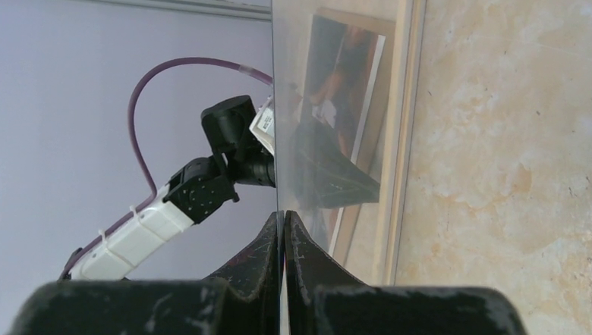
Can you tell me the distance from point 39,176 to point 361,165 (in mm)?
781

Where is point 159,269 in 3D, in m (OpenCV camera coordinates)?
(-0.355, 0.264, 0.840)

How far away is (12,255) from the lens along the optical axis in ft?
2.453

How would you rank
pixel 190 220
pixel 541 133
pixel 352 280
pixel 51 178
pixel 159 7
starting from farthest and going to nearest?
pixel 159 7 → pixel 51 178 → pixel 190 220 → pixel 541 133 → pixel 352 280

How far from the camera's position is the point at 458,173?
0.937 ft

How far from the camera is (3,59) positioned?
2.461ft

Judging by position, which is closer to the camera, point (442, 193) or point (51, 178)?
point (442, 193)

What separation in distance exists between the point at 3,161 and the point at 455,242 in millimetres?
940

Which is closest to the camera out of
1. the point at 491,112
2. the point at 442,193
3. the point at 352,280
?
the point at 352,280

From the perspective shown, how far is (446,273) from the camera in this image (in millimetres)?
299

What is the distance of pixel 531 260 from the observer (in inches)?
8.75

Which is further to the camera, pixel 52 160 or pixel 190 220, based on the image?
pixel 52 160

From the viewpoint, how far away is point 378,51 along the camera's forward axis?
1.277ft

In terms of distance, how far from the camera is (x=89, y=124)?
799 millimetres

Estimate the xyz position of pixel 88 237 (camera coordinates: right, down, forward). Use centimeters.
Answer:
(-51.0, 17.2, 79.3)

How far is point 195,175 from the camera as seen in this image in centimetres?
41.5

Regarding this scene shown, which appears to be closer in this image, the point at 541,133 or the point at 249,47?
the point at 541,133

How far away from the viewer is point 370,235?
43.5 cm

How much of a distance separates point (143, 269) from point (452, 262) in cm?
77.6

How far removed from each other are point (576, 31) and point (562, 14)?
0.051 ft

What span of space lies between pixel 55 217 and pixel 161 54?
0.478 m

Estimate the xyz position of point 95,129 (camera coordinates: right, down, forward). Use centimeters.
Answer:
(-49.6, -9.3, 80.2)

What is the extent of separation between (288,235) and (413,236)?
0.895 ft
